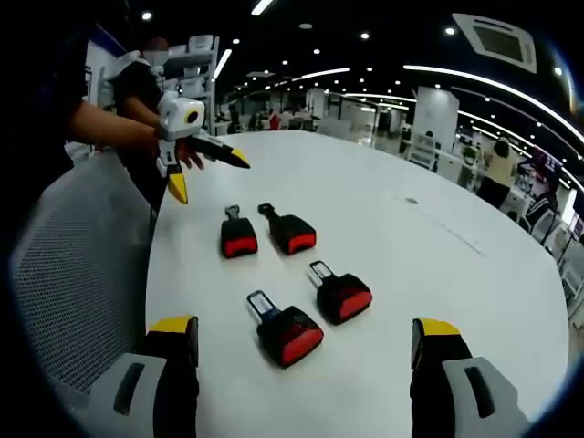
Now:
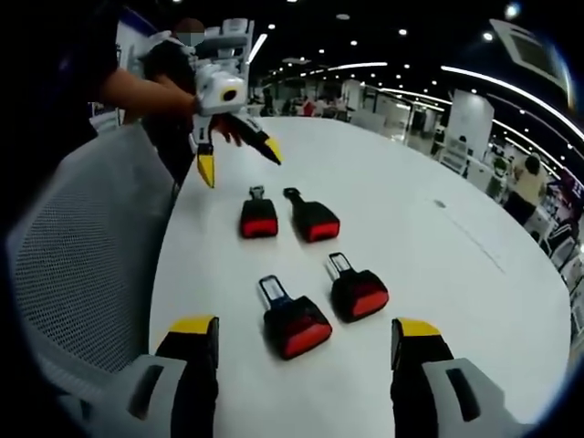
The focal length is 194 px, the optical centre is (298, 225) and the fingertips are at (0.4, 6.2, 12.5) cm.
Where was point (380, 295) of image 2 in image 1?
[364, 295]
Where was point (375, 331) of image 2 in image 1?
[364, 330]
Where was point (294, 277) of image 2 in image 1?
[279, 290]
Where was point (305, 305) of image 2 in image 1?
[293, 314]
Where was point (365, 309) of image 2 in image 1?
[351, 311]
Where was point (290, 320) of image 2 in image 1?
[281, 330]
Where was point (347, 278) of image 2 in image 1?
[329, 284]
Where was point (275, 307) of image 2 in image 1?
[265, 320]
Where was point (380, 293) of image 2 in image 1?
[363, 293]
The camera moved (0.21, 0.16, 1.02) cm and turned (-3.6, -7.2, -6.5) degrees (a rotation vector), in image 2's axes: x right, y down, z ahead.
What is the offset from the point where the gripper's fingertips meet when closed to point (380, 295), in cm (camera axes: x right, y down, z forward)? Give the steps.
In image 1: (364, 295)
Lens distortion: too large to triangulate
Estimated depth ~ 17.5 cm
Right of the camera ~ 8.4 cm
Down from the camera ~ 7.1 cm
Offset = (right, down, depth) - fingertips = (8.4, 7.1, 17.5) - (0.4, 6.2, 12.5) = (8.0, 0.9, 5.0) cm
Between the fingers? no
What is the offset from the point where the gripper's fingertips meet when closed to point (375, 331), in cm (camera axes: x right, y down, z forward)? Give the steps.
In image 1: (364, 330)
Lens distortion: too large to triangulate
Estimated depth ~ 16.8 cm
Right of the camera ~ 8.0 cm
Down from the camera ~ 11.0 cm
Offset = (right, down, depth) - fingertips = (8.0, 11.0, 16.8) - (0.4, 6.2, 12.5) = (7.6, 4.8, 4.3) cm
Between the fingers? no
